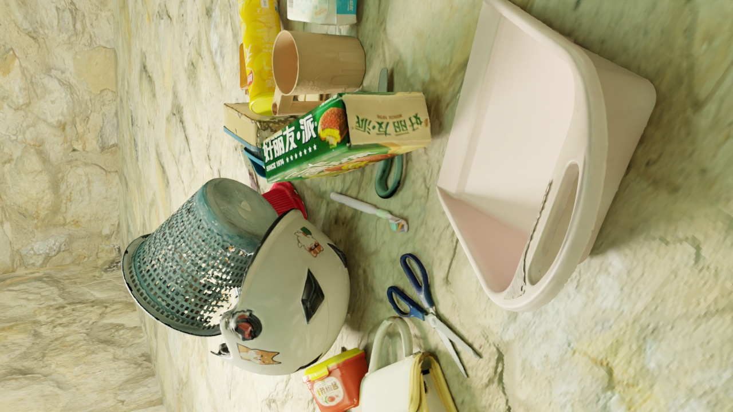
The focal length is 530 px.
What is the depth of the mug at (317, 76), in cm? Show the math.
Opposite edges: (273, 71), (365, 71)
True size parallel to the image plane: about 12.9 cm
Size in pixels = 365 - 273 = 92 px
Depth = focal length * true size / size in pixels = 530 * 12.9 / 92 = 74.3 cm
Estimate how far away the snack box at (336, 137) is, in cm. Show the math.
Opposite edges: (263, 158), (427, 108)
True size parallel to the image plane: about 21.5 cm
Size in pixels = sqrt((427 - 263)^2 + (158 - 108)^2) = 171 px
Depth = focal length * true size / size in pixels = 530 * 21.5 / 171 = 66.6 cm
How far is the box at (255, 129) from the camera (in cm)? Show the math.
Opposite edges: (224, 103), (291, 122)
True size parallel to the image plane: about 12.7 cm
Size in pixels = sqrt((291 - 224)^2 + (122 - 103)^2) = 70 px
Depth = focal length * true size / size in pixels = 530 * 12.7 / 70 = 96.2 cm
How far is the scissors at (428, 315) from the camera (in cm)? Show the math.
Opposite edges: (401, 266), (466, 372)
True size parallel to the image plane: about 15.7 cm
Size in pixels = sqrt((466 - 401)^2 + (372 - 266)^2) = 124 px
Depth = focal length * true size / size in pixels = 530 * 15.7 / 124 = 67.1 cm
